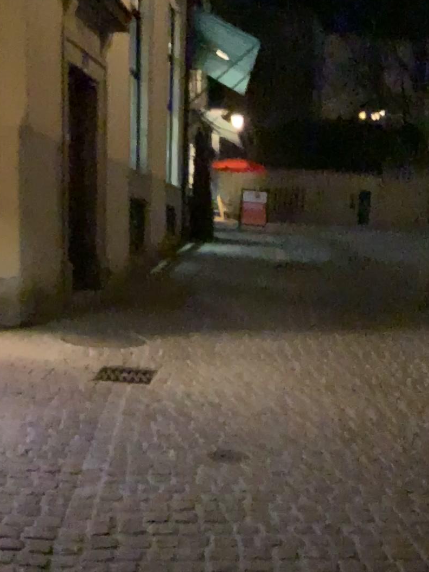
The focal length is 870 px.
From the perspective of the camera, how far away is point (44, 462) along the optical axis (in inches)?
150

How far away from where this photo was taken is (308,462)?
3922mm

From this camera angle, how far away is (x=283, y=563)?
9.42 ft

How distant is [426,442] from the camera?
4278mm

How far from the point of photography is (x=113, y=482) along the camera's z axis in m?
3.60
